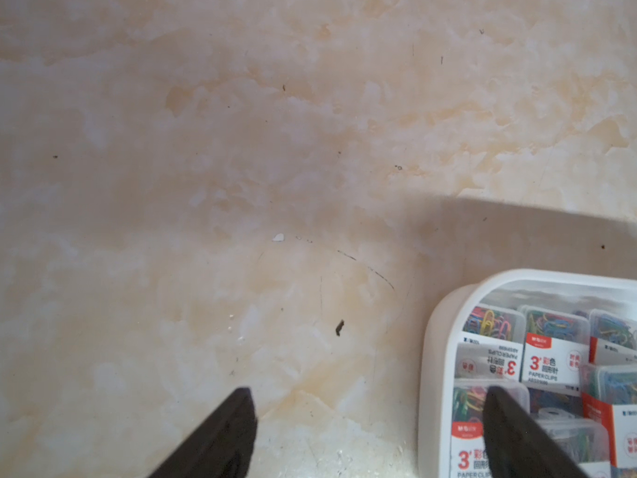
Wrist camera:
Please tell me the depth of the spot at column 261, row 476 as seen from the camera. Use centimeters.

20.5

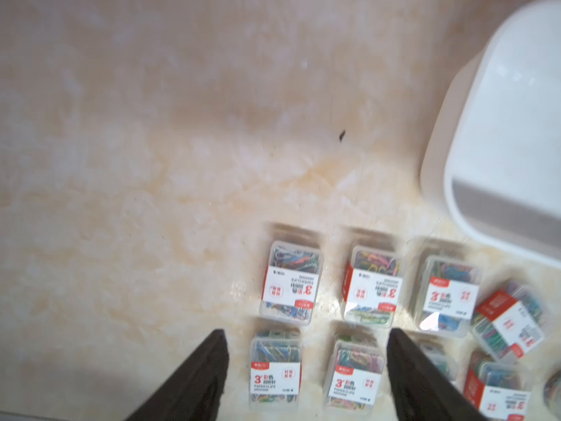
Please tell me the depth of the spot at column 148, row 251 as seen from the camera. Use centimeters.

25.7

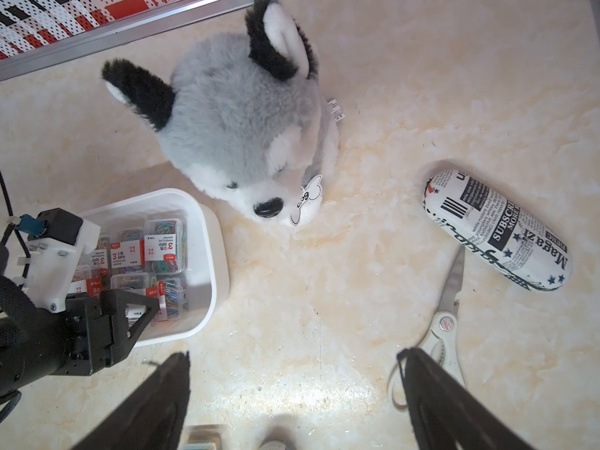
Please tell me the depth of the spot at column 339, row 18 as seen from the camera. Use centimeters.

36.0

